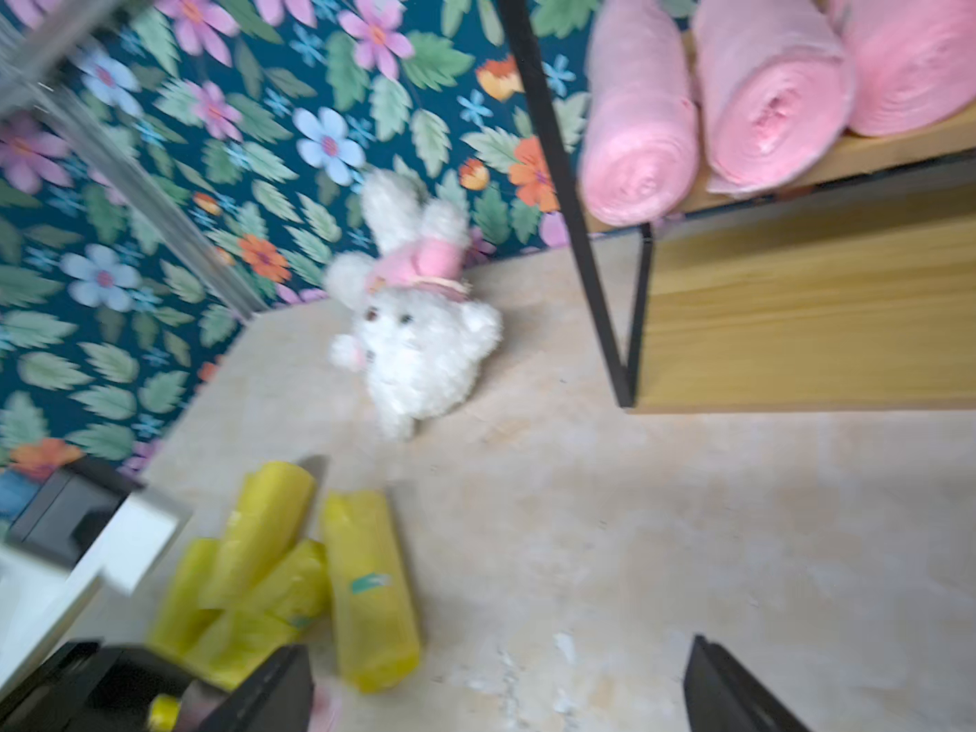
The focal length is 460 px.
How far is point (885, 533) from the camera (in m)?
0.258
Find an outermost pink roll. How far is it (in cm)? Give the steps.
Position in the image: (640, 140)
Opposite edges: (590, 113), (696, 113)
Apparent size = 696 - 590 = 106 px
True size ~ 4.6 cm
Depth = focal length * true size / apparent size = 460 * 4.6 / 106 = 20.0 cm
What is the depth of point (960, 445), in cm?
26.8
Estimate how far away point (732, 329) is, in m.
0.369
